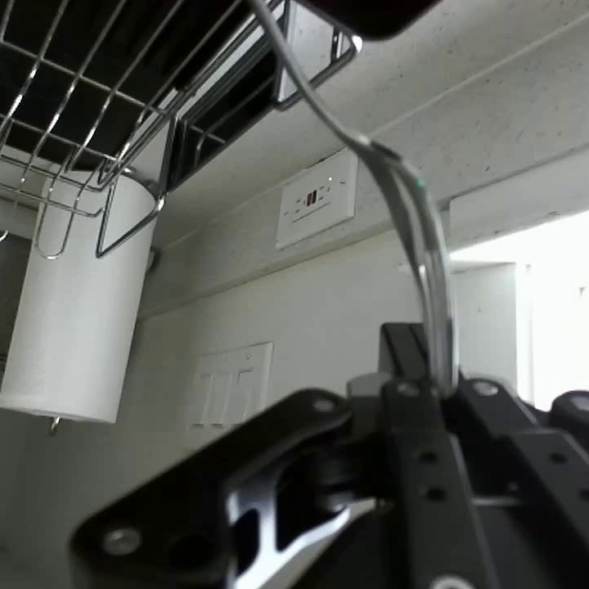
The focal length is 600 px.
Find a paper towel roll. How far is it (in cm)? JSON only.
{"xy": [89, 319], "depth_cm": 65.5}
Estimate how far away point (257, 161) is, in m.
0.672
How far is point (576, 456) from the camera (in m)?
0.098
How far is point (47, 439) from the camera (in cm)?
122.7
